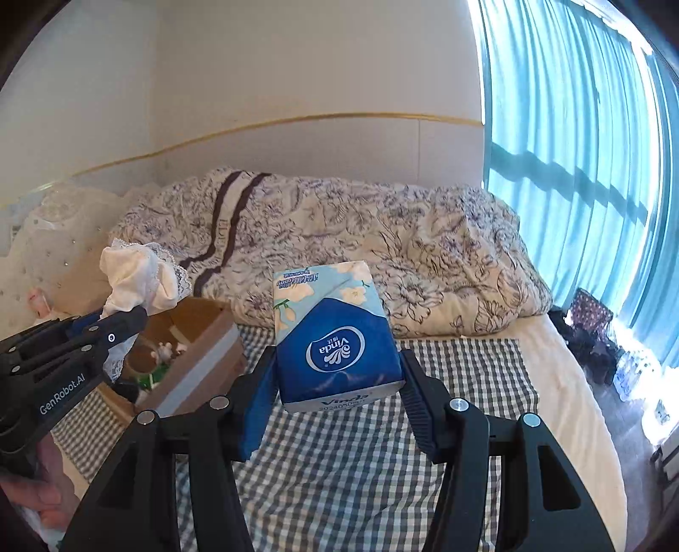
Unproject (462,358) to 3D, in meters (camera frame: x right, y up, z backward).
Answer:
(0.250, -0.148, -0.477)

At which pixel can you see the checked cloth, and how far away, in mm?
[463,374], 446 mm

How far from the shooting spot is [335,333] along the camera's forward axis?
110 mm

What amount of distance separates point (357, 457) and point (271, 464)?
0.428 feet

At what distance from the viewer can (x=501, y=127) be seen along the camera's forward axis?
97.3 centimetres

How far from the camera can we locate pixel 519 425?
6.0 centimetres

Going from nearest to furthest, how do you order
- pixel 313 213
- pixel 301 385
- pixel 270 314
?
pixel 301 385, pixel 270 314, pixel 313 213

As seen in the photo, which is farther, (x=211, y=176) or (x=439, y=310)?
(x=211, y=176)

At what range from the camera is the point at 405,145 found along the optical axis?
3.599ft

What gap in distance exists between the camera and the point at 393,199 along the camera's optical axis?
791mm

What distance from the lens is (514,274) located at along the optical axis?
52.4 centimetres

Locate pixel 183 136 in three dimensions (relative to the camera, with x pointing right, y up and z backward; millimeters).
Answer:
(-1007, 966, -1279)

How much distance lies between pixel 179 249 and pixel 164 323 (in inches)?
15.43

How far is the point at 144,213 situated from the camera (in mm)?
843

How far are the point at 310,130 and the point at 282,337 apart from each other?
131.5 cm

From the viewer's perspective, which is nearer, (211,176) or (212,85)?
(211,176)

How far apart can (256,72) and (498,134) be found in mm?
1333

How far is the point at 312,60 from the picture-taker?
96.7 centimetres
